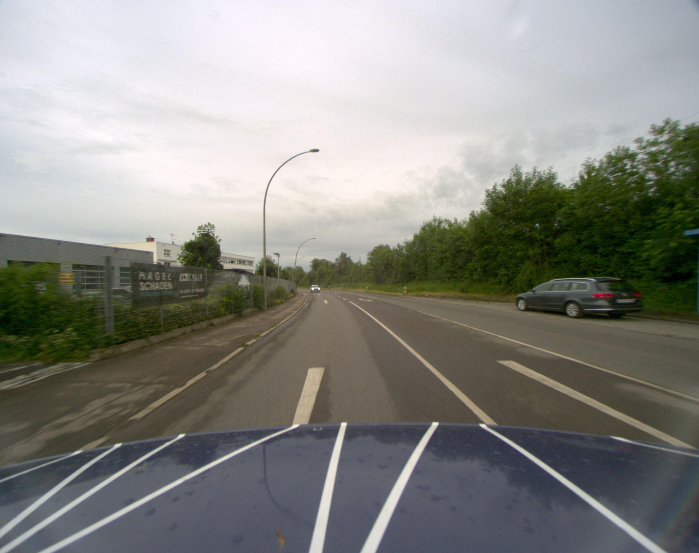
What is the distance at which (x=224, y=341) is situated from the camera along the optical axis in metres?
7.96

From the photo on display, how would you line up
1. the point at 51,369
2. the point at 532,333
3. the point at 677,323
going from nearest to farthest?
the point at 51,369 → the point at 532,333 → the point at 677,323

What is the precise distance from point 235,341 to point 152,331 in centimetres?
207

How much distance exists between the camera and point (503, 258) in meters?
19.3

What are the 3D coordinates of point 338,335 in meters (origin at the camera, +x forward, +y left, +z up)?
(8.75, 0.35, -1.95)

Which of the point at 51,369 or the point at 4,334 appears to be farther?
the point at 4,334

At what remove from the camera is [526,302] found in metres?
12.5

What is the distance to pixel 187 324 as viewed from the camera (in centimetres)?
843

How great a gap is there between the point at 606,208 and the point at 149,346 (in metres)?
19.3

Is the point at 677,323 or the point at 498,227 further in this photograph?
the point at 498,227

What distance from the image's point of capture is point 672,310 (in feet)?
34.8

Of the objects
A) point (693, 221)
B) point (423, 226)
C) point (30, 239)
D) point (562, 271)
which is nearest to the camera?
point (693, 221)

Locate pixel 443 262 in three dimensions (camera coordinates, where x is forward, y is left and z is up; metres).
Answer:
(29.95, -10.31, 1.43)

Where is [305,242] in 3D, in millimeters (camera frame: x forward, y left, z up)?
(47939, 7850, 5925)

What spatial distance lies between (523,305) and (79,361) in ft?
50.7

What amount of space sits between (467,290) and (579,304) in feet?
49.7

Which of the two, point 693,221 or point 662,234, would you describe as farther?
point 662,234

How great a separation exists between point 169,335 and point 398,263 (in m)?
35.3

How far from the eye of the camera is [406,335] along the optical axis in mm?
8572

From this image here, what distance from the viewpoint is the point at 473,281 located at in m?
24.8

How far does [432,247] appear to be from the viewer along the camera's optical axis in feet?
104

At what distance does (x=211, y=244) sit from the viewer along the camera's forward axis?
585 inches

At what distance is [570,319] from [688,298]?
16.5 ft
